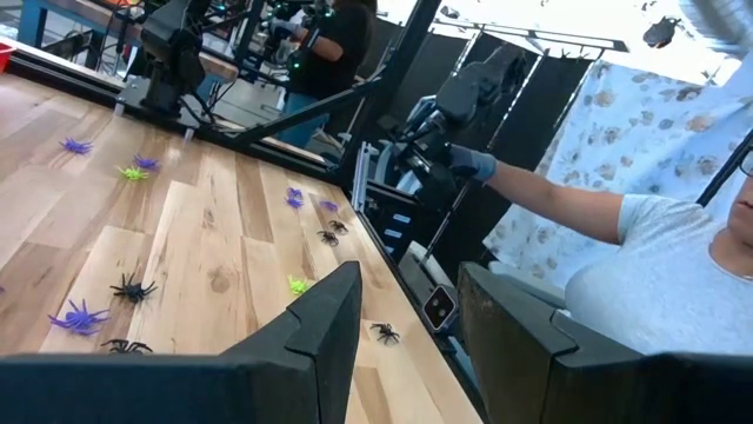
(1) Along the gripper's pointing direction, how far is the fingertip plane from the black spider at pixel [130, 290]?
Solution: 18 centimetres
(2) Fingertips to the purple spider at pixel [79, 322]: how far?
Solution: 28 centimetres
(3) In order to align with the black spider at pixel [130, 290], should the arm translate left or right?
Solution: left
